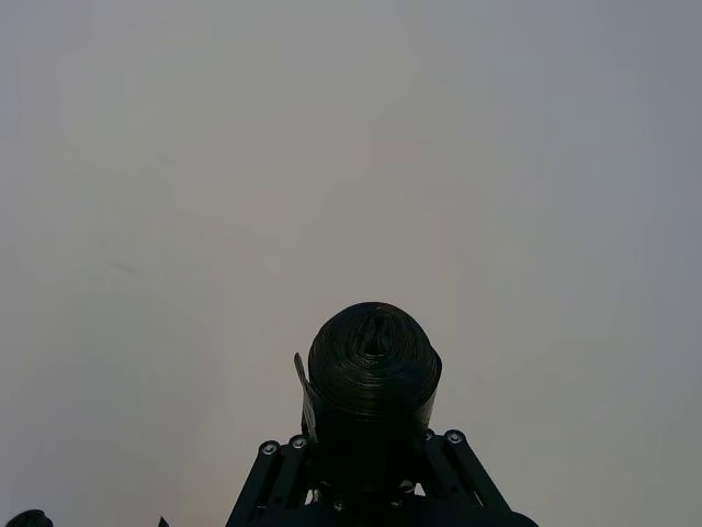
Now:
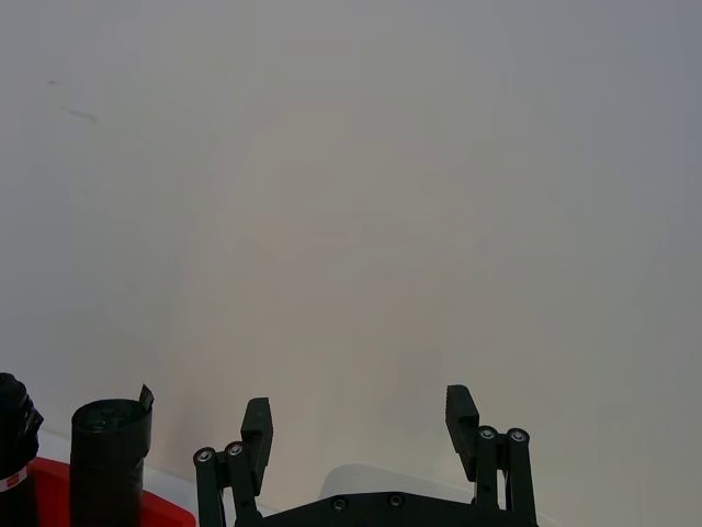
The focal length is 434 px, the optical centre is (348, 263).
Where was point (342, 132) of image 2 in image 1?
[342, 285]
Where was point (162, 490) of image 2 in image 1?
out of view
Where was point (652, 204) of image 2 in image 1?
[604, 344]
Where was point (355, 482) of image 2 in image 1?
out of view
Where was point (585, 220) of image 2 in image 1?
[551, 357]
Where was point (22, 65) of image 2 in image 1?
[80, 230]
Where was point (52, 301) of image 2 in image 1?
[75, 433]
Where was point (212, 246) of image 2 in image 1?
[228, 381]
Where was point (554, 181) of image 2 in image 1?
[521, 325]
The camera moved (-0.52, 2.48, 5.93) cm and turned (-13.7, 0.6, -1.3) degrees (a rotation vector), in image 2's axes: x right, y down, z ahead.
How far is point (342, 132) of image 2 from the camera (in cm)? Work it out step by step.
Match in image 1: (342, 285)
Lens distortion: small
Without the rotation = (342, 285) rotated by (13.7, -0.6, 1.3) degrees = (338, 180)
Shift in y = 180 - 132 = 48 px
Pixels from centre = 180 - 263 = -83 px
Depth = (focal length * move down - pixels from centre * move ahead) / shift = (434 * 2.48 - (-83) * 5.93) / 48 = (1076.32 - (-492.19)) / 48 = 1568.51 / 48 = 32.7 cm
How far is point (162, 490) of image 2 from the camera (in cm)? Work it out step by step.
Match in image 1: out of view, so can't triangulate
Estimated depth: about 43.7 cm
